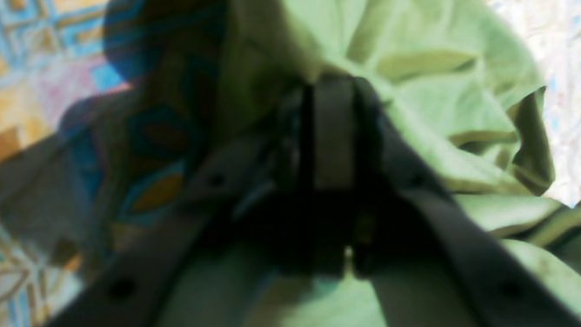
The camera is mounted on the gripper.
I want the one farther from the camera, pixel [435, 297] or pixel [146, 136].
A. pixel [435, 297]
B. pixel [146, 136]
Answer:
B
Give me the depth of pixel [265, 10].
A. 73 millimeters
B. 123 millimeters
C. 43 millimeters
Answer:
B
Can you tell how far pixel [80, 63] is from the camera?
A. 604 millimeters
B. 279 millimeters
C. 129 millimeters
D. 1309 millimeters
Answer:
C
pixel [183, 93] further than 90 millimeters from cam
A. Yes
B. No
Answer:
A
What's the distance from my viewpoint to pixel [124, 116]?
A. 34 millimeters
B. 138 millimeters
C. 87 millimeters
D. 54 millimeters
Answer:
B
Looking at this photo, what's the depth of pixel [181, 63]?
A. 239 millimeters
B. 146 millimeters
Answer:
B
